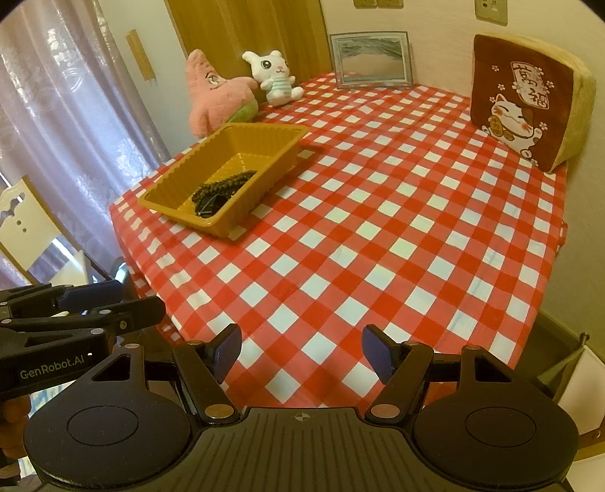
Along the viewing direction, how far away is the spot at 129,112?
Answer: About 43.8 in.
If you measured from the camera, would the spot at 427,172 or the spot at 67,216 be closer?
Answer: The spot at 427,172.
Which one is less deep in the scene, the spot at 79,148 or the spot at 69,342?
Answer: The spot at 69,342.
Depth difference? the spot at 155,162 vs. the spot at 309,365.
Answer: About 43.3 in.
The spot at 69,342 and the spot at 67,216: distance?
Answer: About 62.2 in.
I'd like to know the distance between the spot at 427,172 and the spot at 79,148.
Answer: About 59.8 in.
